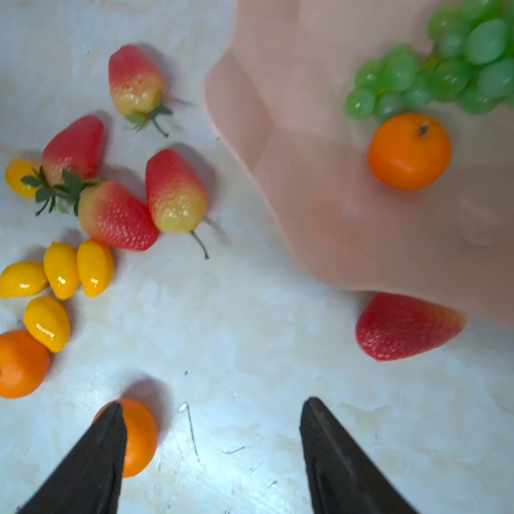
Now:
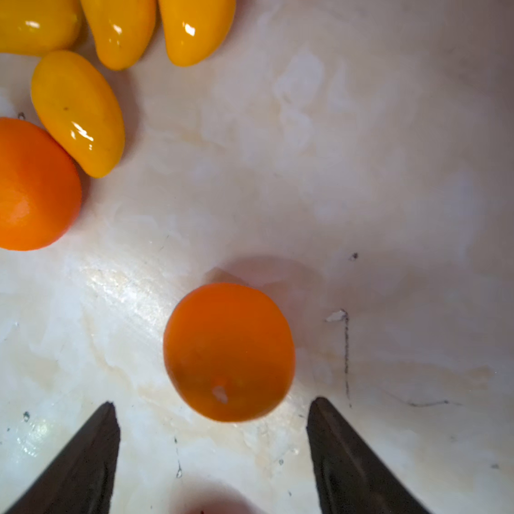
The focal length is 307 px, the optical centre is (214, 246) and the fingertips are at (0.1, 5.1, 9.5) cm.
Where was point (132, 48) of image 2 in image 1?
[70, 290]
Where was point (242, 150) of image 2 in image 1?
[127, 326]
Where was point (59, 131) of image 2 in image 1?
[36, 333]
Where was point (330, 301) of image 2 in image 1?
[178, 399]
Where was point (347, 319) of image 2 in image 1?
[188, 408]
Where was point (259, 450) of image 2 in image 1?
[156, 501]
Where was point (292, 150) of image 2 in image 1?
[150, 323]
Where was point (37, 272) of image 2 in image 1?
[25, 409]
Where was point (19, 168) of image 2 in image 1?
[17, 358]
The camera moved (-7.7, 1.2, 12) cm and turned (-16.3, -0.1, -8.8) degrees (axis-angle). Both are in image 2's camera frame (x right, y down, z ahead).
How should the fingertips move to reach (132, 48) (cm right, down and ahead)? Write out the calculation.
In image 1: (70, 290)
Lens distortion: small, but non-square pixels can throw off triangulation
Depth by eye: about 10.1 cm
Right of the camera: about -2.7 cm
Down from the camera: about -6.1 cm
From the fingertips = (right, down, depth) - fingertips = (-2.7, -6.1, 10.1) - (0.1, 5.1, 9.5) = (-2.8, -11.2, 0.6) cm
Would the fingertips close on that exact spot? no
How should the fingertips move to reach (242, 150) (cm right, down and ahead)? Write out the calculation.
In image 1: (127, 326)
Lens distortion: small
With the camera's turn undone = (127, 326) rotated by (16.3, 0.1, 8.8) degrees = (126, 224)
Parallax in x = 126 - 242 = -116 px
Pixels from centre = 126 - 214 = -88 px
Depth = (focal length * move right - pixels from centre * move ahead) / parallax = (307 * (-7.7) - (-88) * 12) / (-116) = (-2363.9 - (-1056)) / (-116) = -1307.9 / (-116) = 11.3 cm
Right of the camera: about 1.0 cm
Down from the camera: about -3.3 cm
From the fingertips = (right, down, depth) - fingertips = (1.0, -3.3, 11.3) - (0.1, 5.1, 9.5) = (0.9, -8.4, 1.8) cm
Would the fingertips close on that exact spot? no
